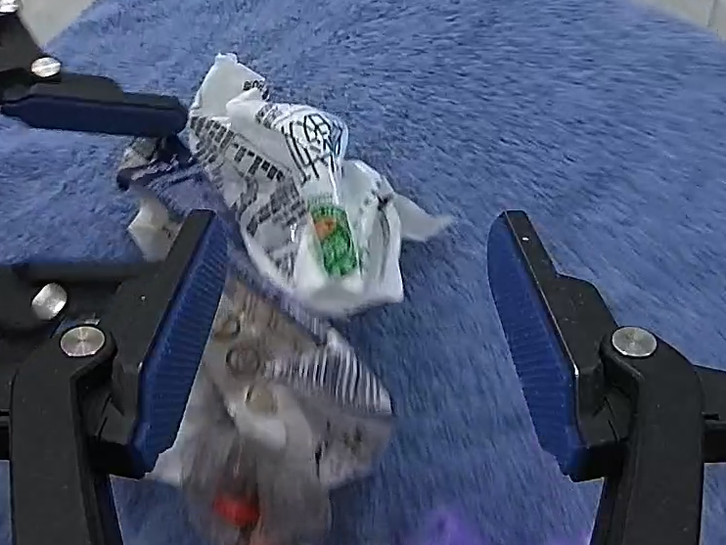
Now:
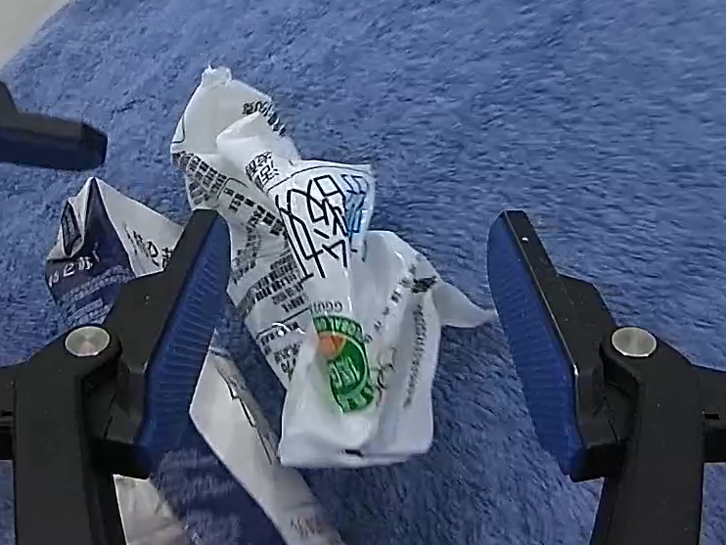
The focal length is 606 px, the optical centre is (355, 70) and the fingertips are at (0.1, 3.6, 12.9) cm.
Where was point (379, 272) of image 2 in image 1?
[355, 190]
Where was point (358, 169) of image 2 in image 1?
[336, 116]
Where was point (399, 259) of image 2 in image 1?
[369, 179]
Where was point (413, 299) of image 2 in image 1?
[379, 210]
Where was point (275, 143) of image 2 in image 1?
[270, 106]
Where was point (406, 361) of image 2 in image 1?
[378, 251]
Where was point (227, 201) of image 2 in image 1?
[233, 153]
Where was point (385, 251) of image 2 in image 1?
[359, 174]
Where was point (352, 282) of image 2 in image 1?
[334, 190]
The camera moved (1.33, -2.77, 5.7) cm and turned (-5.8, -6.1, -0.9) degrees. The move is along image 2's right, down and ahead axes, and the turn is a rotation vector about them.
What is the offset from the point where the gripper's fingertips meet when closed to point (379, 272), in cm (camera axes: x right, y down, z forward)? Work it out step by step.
Same point in image 1: (355, 190)
Lens distortion: small
Without the rotation = (355, 190) rotated by (5.8, 6.1, 0.9) degrees = (418, 128)
Shift in y = 128 - 272 = -144 px
Pixels from centre = 128 - 70 = 58 px
Depth = (focal length × move down - pixels from centre × move ahead) / shift = (606 × (-2.77) - 58 × 5.7) / (-144) = (-1678.62 - 330.6) / (-144) = -2009.22 / (-144) = 14.0 cm
Right of the camera ≈ 0.6 cm
Down from the camera ≈ 4.9 cm
Offset = (right, down, depth) - fingertips = (0.6, 4.9, 14.0) - (0.1, 3.6, 12.9) = (0.5, 1.3, 1.1) cm
Would closing now pinch that exact spot? maybe
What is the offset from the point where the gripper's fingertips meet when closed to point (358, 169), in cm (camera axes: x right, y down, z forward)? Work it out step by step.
Same point in image 1: (336, 116)
Lens distortion: small
Without the rotation = (336, 116) rotated by (5.8, 6.1, 0.9) degrees = (400, 55)
Shift in y = 55 - 169 = -114 px
Pixels from centre = 55 - 70 = -15 px
Depth = (focal length × move down - pixels from centre × move ahead) / shift = (606 × (-2.77) - (-15) × 5.7) / (-114) = (-1678.62 - (-85.5)) / (-114) = -1593.12 / (-114) = 14.0 cm
Right of the camera = (x - centre x) × depth / focal length = (358 - 355) × 14.0 / 606 = 0.1 cm
Down from the camera = (y - centre y) × depth / focal length = (169 - 70) × 14.0 / 606 = 2.3 cm
Offset = (right, down, depth) - fingertips = (0.1, 2.3, 14.0) - (0.1, 3.6, 12.9) = (0.0, -1.3, 1.1) cm
Would closing now pinch that exact spot? maybe
